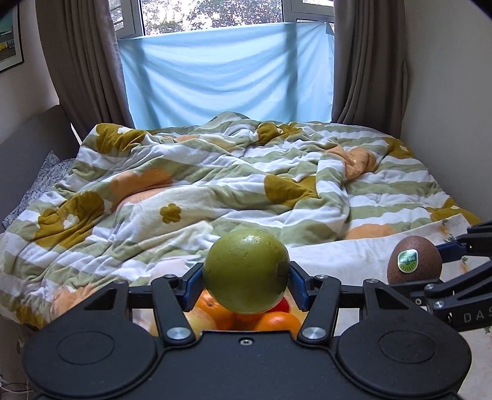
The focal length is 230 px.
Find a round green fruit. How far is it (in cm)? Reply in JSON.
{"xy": [246, 267], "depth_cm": 11.6}
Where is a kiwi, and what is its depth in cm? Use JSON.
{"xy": [415, 260], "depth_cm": 14.9}
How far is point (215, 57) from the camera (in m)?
1.086
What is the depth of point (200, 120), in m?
1.347
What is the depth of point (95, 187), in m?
0.710
